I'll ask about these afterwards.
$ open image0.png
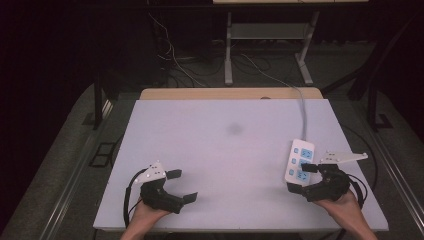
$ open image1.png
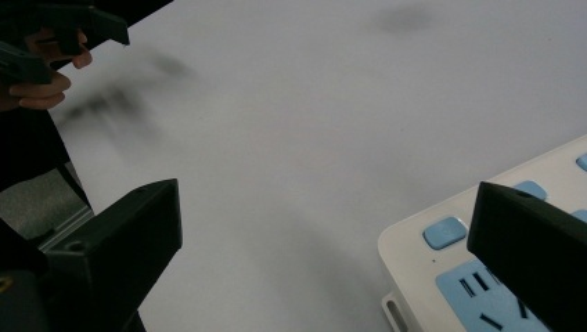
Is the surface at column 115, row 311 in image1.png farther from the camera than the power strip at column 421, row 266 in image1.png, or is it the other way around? the power strip at column 421, row 266 in image1.png
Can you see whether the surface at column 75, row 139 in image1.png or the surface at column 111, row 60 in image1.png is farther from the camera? the surface at column 111, row 60 in image1.png
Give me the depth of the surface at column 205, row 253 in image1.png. 21.0 centimeters
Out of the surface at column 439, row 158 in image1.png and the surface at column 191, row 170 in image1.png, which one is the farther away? the surface at column 191, row 170 in image1.png
